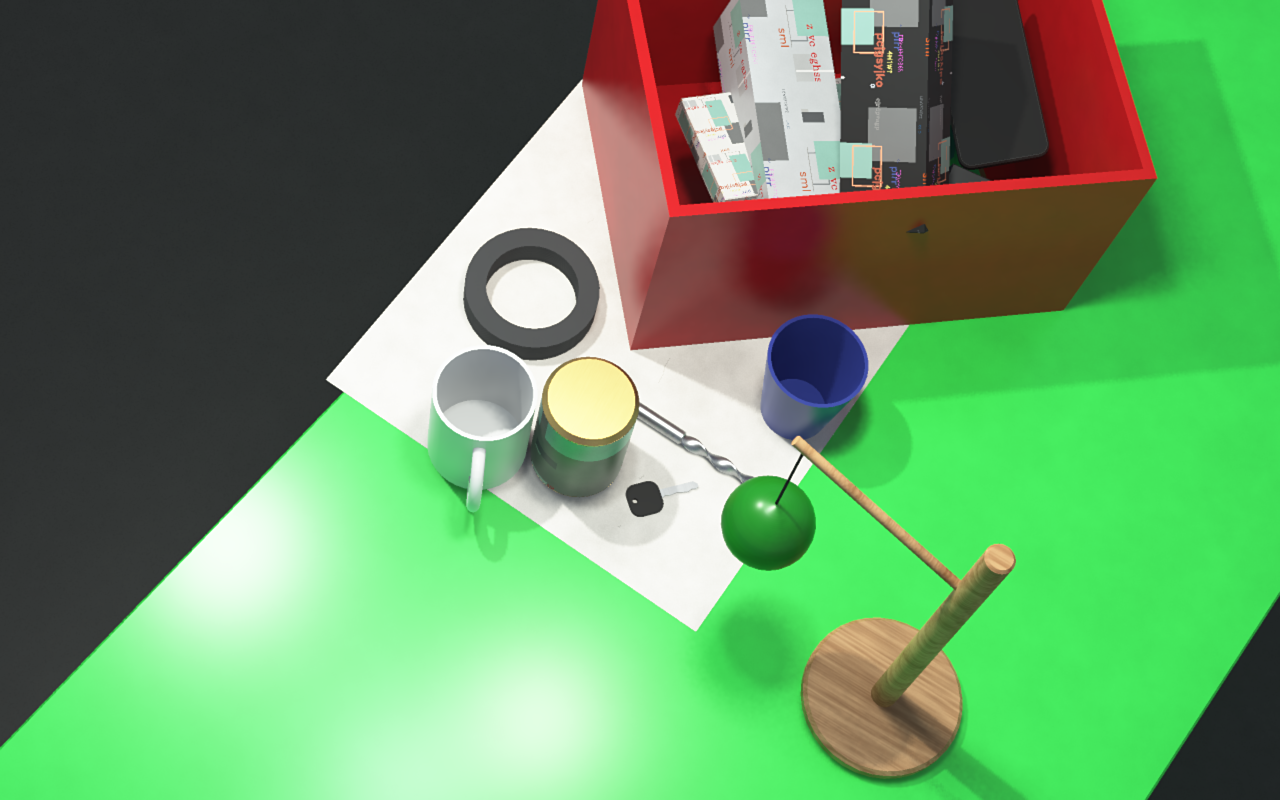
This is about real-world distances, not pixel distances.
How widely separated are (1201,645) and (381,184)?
1.478m

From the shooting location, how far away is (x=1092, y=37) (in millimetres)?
1589

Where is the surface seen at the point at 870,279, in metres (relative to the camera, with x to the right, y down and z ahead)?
(0.184, -0.096, 1.599)

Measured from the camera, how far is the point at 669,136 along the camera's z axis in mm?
1735

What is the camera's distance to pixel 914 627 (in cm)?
156.7

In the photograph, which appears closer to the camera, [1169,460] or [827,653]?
[827,653]

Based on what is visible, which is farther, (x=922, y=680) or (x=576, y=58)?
(x=576, y=58)

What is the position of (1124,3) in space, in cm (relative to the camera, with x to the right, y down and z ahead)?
(45.2, -37.0, 186.8)

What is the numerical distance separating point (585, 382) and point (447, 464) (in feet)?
0.435

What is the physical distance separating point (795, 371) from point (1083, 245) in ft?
0.827

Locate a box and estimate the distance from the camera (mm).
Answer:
[782, 93], 1574 mm

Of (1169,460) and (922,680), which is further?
(1169,460)

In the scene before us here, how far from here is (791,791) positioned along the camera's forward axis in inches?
59.44

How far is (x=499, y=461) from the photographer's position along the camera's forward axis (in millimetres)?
1533

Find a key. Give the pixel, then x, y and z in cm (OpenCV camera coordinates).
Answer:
[652, 496], at (1.0, 7.7, 159.1)

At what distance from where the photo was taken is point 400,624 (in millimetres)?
1523

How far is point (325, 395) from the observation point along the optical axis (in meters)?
2.602

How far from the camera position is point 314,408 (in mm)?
2592

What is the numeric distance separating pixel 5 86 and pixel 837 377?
61.65 inches
